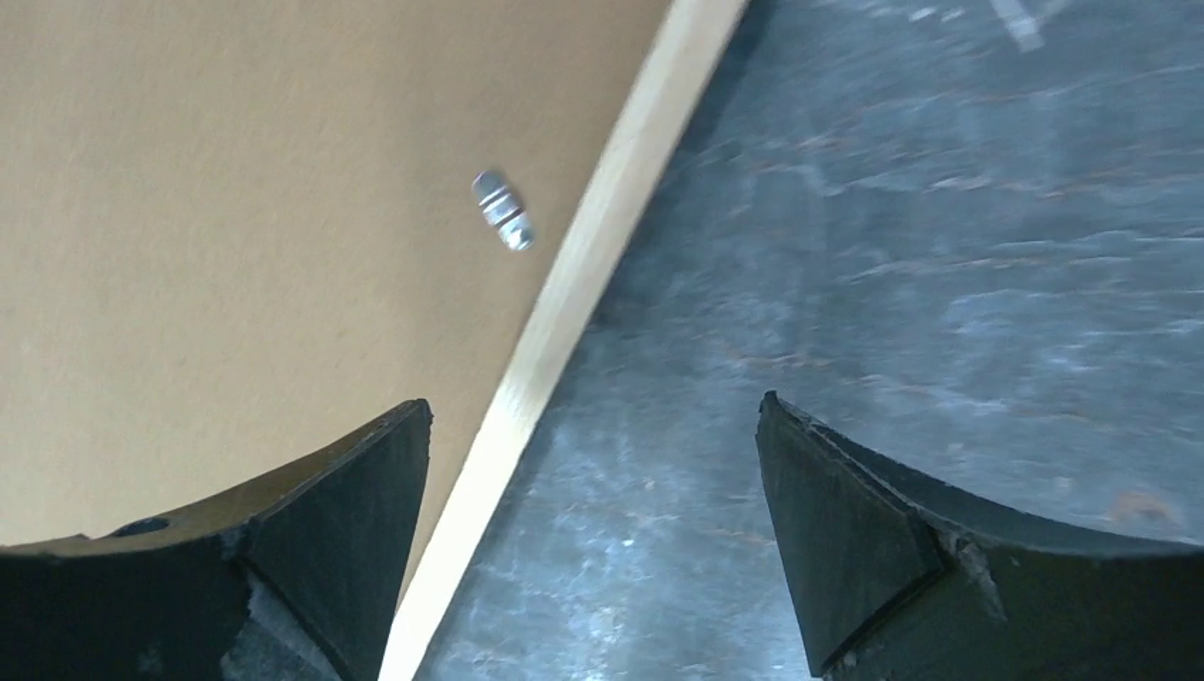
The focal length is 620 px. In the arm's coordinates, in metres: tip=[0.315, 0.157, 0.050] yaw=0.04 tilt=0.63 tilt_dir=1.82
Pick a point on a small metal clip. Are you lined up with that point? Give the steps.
Small metal clip: pixel (503, 213)
Where the gripper would land if it went straight down: (615, 359)
Error right in the image ≈ -0.033 m
Error up in the image ≈ 0.044 m
Image right, in the arm's axes = (cos(yaw), sin(yaw)) = (cos(0.04), sin(0.04)) = (0.999, 0.040)
Image up, in the arm's axes = (-sin(yaw), cos(yaw)) = (-0.040, 0.999)
Move = error right · image right + error up · image up = -0.033 · (0.999, 0.040) + 0.044 · (-0.040, 0.999) = (-0.035, 0.043) m
New position = tip + move = (0.315, 0.157) + (-0.035, 0.043) = (0.280, 0.200) m
Distance to move = √((-0.035)² + 0.043²) = 0.055 m
Lined up (within 0.02 m)? 0.055 ≥ 0.02, so no
